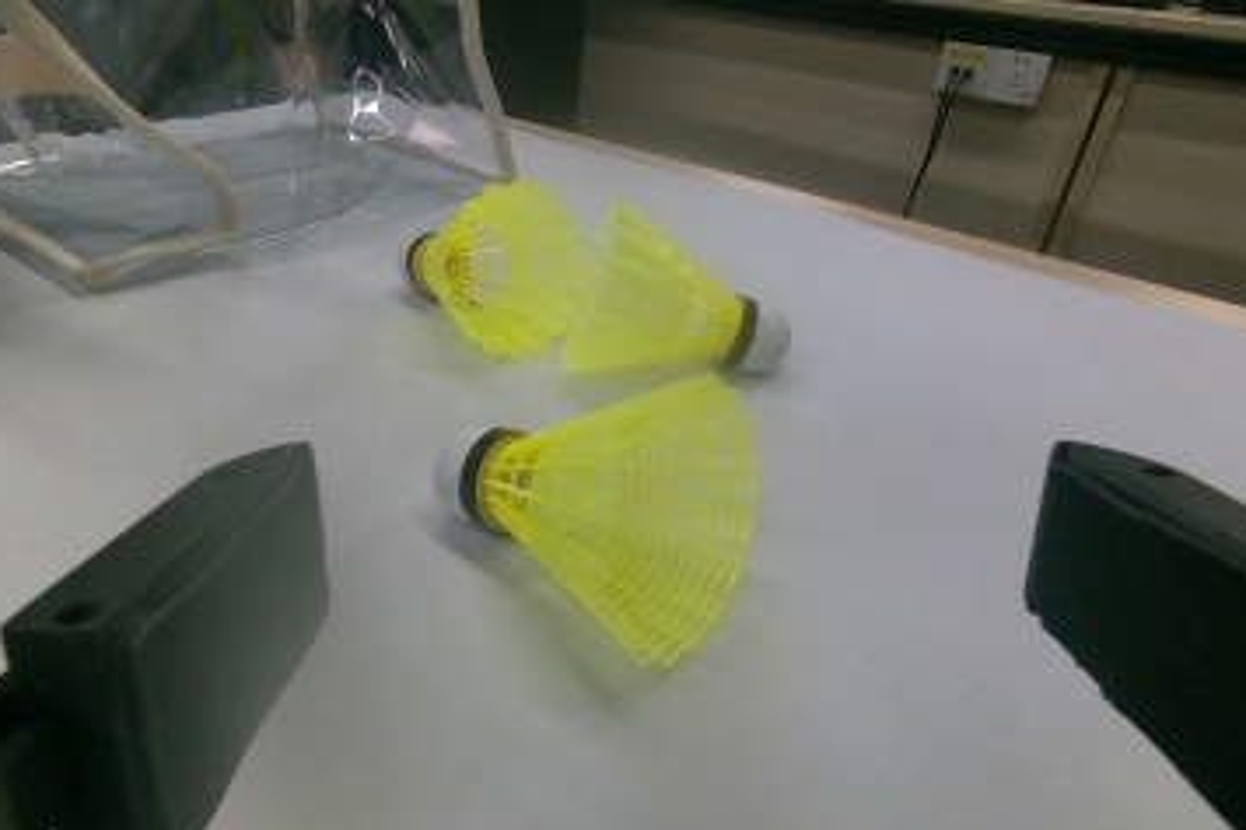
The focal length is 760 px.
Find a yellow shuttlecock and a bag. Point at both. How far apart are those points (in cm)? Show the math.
Yellow shuttlecock: at (652, 499), depth ≈ 19.4 cm
Bag: at (260, 92), depth ≈ 39.7 cm
Gap in the image plane ≈ 27.2 cm
Depth gap = 39.7 − 19.4 = 20.3 cm
Total distance = √(gap in the image plane² + depth gap²) = √(27.2² + 20.3²) = 33.9 cm
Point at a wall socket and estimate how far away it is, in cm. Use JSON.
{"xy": [1009, 71], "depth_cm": 128.4}
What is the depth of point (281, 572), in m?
0.07
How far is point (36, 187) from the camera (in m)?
0.40
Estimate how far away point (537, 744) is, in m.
0.15
